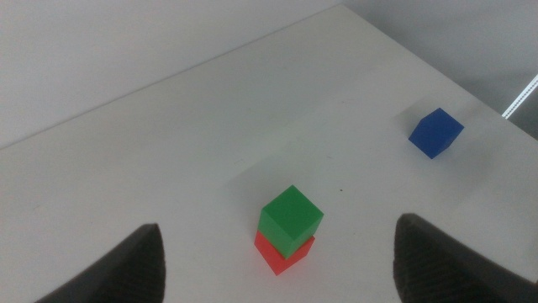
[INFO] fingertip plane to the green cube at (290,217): 24.8 cm
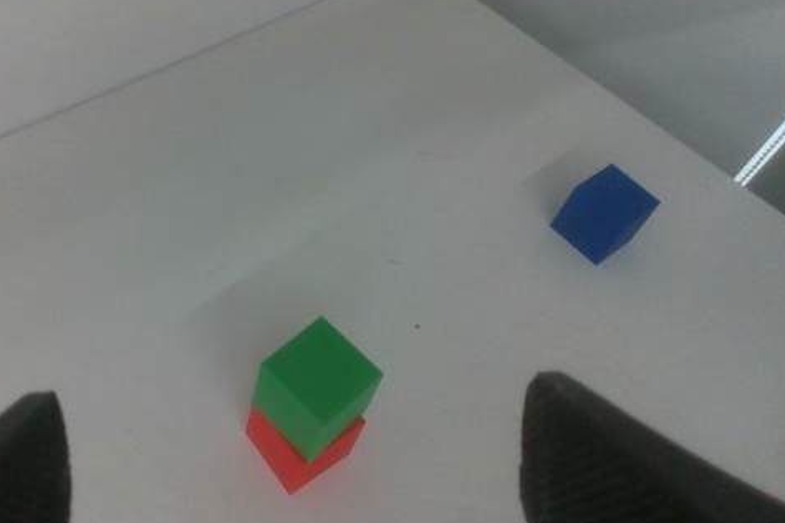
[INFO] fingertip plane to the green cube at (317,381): 24.6 cm
